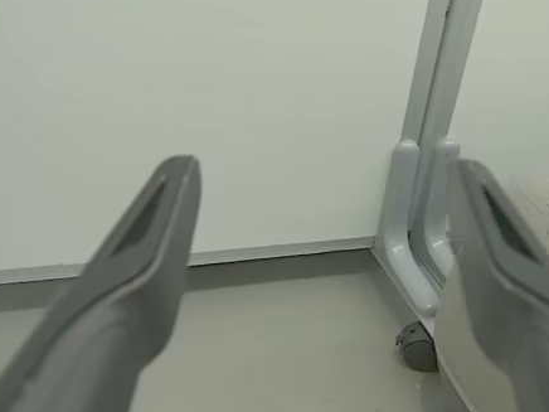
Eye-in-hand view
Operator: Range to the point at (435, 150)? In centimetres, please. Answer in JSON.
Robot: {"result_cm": 84.8}
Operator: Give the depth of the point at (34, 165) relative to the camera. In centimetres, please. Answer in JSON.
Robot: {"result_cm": 70.6}
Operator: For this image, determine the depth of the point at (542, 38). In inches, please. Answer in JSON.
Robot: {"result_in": 31.8}
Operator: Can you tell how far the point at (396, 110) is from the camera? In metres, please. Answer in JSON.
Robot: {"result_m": 0.804}
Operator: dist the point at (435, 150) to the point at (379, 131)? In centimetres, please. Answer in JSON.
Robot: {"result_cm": 9.2}
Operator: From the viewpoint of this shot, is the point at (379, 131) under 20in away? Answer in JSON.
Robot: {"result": false}
